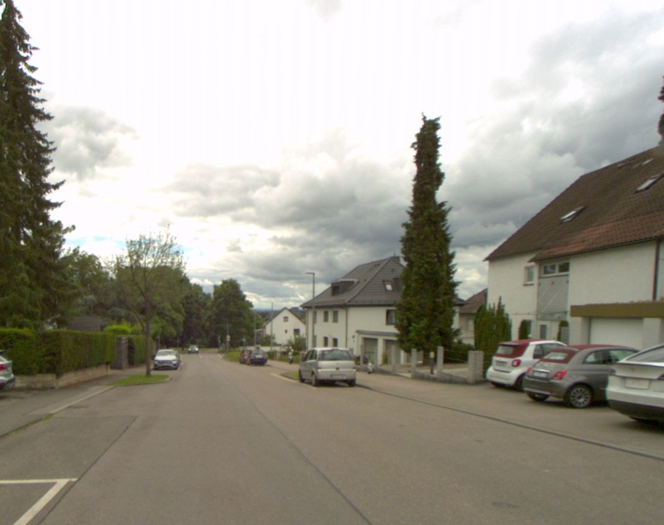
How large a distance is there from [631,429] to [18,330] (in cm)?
1777

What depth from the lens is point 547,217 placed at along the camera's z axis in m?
32.3

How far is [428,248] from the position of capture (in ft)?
89.0

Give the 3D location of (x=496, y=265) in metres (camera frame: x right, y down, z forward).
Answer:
(8.87, 0.47, 32.83)

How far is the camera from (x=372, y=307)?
48.7 meters

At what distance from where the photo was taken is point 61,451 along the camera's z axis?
681cm

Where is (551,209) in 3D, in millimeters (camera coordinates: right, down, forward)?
(11490, -2538, 33181)

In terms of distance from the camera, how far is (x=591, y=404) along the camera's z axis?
43.6 feet

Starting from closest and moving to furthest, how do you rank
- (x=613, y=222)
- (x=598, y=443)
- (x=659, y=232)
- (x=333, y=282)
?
(x=598, y=443), (x=659, y=232), (x=613, y=222), (x=333, y=282)

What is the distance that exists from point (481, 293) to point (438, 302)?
3849cm

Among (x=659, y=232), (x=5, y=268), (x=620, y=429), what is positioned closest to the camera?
(x=620, y=429)

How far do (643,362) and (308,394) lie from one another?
31.1 ft

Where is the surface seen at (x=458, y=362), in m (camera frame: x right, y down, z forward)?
(6.38, 5.52, 28.86)

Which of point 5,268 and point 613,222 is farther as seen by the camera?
point 613,222

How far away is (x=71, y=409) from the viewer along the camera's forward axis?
11.5 metres

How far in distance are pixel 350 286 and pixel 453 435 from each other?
43390 millimetres

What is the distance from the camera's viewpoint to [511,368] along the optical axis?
1673cm

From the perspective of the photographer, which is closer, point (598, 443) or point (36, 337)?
point (598, 443)

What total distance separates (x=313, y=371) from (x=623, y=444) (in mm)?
11923

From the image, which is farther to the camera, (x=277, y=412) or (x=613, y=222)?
(x=613, y=222)

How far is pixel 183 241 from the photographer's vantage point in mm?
24857

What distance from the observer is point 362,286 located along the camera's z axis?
165ft

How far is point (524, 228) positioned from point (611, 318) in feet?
52.7
